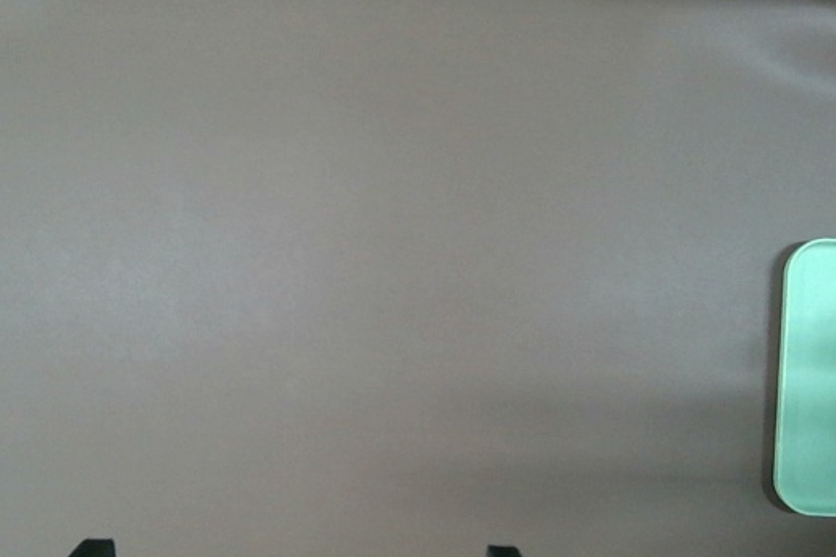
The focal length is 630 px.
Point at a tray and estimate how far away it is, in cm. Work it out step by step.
Position in the image: (819, 376)
Edge pixels: (813, 241), (813, 514)
Size in pixels = 514 − 241 = 273 px
Physical size ≈ 26.2 cm
Distance = focal length × physical size ÷ size in pixels = 630 × 26.2 ÷ 273 = 60.5 cm
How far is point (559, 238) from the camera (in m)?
0.61
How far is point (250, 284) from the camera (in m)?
0.62
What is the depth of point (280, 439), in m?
0.62
